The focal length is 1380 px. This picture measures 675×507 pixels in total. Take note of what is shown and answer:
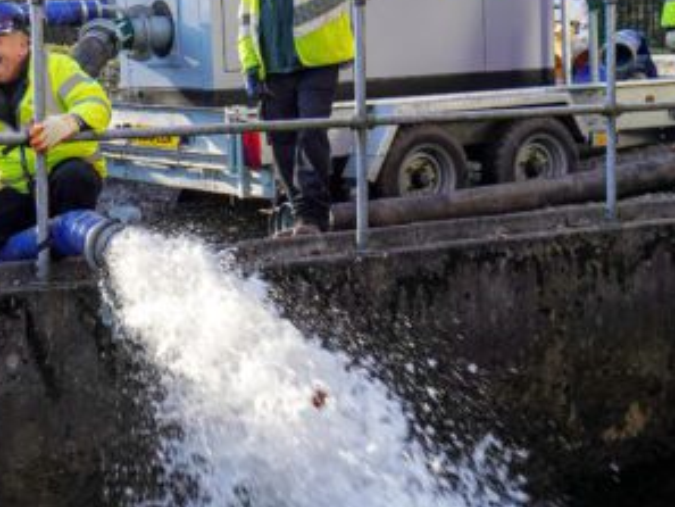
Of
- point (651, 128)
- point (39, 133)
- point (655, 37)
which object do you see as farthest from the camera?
point (655, 37)

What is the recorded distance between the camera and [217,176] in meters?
8.56

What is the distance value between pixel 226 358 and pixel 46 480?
72 centimetres

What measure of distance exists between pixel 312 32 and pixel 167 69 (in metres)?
3.44

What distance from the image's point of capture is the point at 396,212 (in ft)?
21.9

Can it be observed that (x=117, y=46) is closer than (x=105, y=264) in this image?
No

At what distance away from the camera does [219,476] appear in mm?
4665

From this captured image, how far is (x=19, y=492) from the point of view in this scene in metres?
4.36

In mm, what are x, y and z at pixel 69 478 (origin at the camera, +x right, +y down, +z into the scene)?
(-868, 728, 4459)

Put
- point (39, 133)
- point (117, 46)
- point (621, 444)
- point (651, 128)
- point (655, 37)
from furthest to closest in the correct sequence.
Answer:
1. point (655, 37)
2. point (651, 128)
3. point (117, 46)
4. point (621, 444)
5. point (39, 133)

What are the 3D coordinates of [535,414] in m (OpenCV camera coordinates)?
(0.77, 0.63, 5.54)

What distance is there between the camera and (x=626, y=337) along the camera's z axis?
19.0 ft

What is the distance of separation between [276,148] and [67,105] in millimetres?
1697

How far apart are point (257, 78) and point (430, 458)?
7.32ft

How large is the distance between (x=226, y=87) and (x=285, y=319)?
14.7ft

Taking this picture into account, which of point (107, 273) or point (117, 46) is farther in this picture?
point (117, 46)

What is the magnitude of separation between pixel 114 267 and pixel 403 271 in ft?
3.87

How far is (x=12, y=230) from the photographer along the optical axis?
5.09 metres

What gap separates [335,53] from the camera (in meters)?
6.37

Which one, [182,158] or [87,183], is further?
[182,158]

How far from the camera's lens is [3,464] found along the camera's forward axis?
4332mm

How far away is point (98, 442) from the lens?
4.51 metres

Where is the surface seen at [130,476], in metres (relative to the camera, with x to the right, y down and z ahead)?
(-0.68, 0.73, 4.56)
